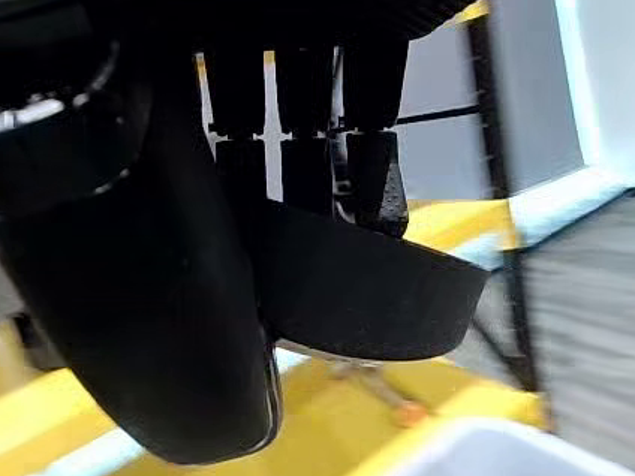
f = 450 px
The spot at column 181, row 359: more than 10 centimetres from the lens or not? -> No
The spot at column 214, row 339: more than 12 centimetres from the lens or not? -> No
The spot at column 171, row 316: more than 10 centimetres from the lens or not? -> No
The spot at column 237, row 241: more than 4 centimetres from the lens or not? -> Yes
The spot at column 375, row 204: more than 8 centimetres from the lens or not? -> Yes
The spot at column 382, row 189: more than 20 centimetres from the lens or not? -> No
